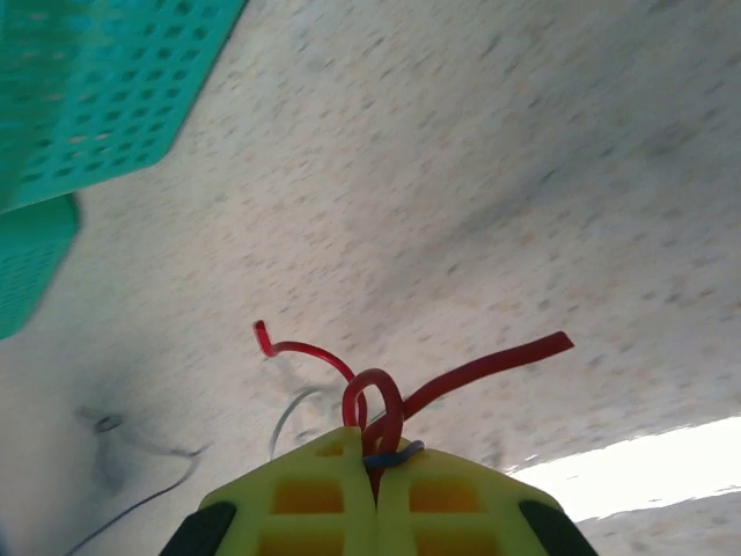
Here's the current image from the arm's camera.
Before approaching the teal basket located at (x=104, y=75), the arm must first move 10cm left and 7cm up.
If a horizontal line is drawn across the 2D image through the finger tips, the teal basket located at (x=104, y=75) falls above it.
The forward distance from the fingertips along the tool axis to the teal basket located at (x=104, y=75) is 12cm.
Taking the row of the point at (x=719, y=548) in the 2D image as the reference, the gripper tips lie above it.
